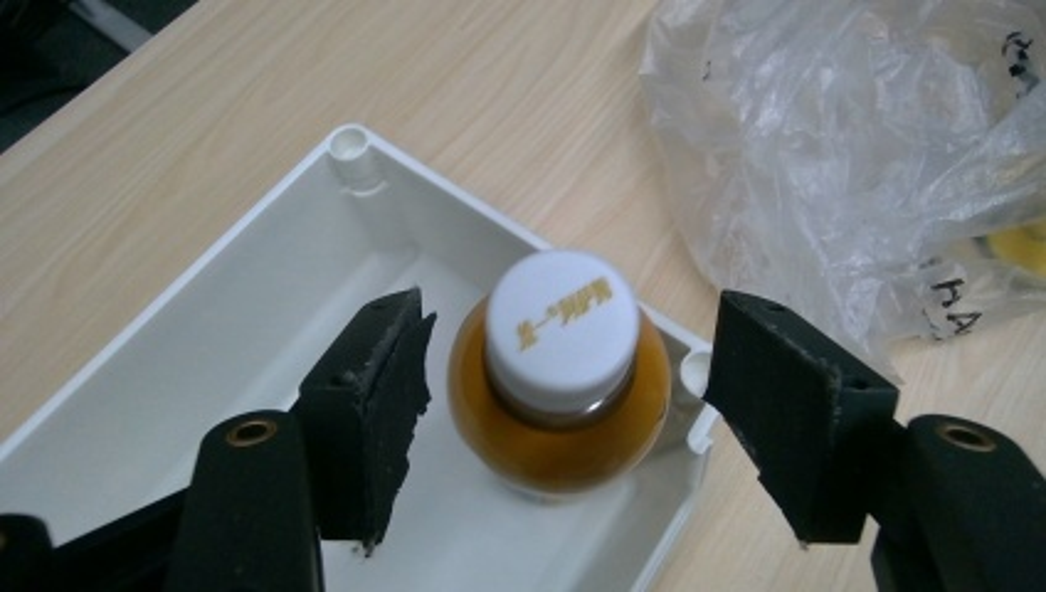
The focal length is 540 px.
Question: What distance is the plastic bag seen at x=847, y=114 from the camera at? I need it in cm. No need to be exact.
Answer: 23 centimeters

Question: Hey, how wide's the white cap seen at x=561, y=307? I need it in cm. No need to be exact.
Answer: 3 centimeters

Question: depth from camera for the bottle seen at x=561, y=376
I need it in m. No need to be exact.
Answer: 0.10 meters

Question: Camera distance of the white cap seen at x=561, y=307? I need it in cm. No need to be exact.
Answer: 10 centimeters

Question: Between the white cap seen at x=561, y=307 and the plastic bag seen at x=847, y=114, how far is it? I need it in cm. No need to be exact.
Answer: 20 centimeters

